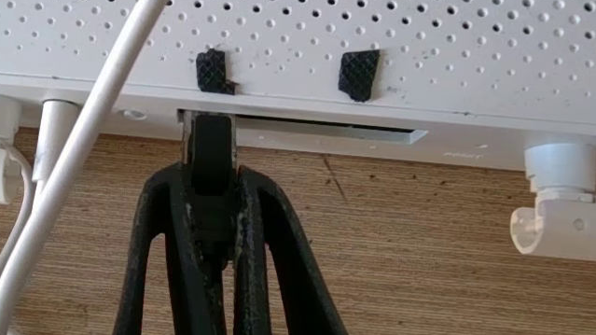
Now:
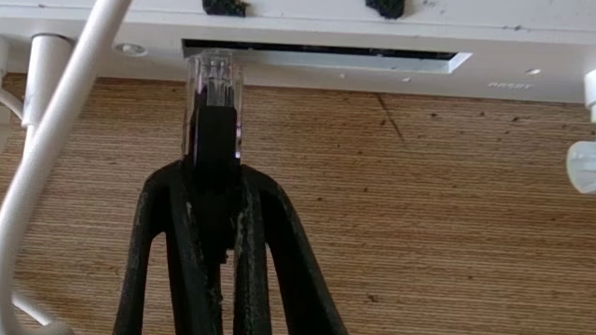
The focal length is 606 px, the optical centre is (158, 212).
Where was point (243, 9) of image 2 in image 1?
[233, 88]
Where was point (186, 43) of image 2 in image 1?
[180, 111]
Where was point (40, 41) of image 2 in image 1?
[51, 105]
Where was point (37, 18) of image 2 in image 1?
[50, 87]
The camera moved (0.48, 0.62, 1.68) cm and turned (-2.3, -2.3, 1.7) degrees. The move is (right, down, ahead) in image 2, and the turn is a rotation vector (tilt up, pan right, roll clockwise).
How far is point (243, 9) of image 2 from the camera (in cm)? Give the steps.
Same point in image 1: (233, 88)
Lens distortion: small
Corrected for the turn = (233, 88) rotated by (2.3, 2.3, -1.7) degrees = (255, 59)
Disparity in y = 59 - 9 = 50 px
Pixels from centre = 59 - 212 = -153 px
Depth = (focal length × move down - pixels from centre × move ahead) / disparity = (606 × 0.62 - (-153) × 1.68) / 50 = (375.72 - (-257.04)) / 50 = 632.76 / 50 = 12.7 cm
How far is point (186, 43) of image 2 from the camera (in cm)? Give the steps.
Same point in image 1: (180, 111)
Lens distortion: small
Corrected for the turn = (180, 111) rotated by (2.3, 2.3, -1.7) degrees = (201, 85)
Disparity in y = 85 - 43 = 42 px
Pixels from centre = 85 - 212 = -127 px
Depth = (focal length × move down - pixels from centre × move ahead) / disparity = (606 × 0.62 - (-127) × 1.68) / 42 = (375.72 - (-213.36)) / 42 = 589.08 / 42 = 14.0 cm
